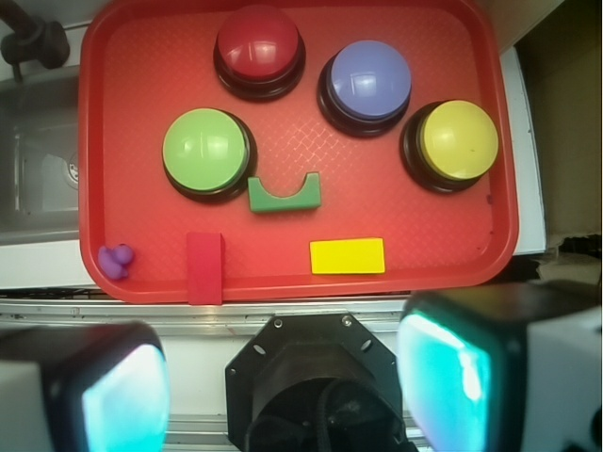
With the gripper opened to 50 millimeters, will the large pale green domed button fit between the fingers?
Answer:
No
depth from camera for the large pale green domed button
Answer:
Approx. 254 millimeters
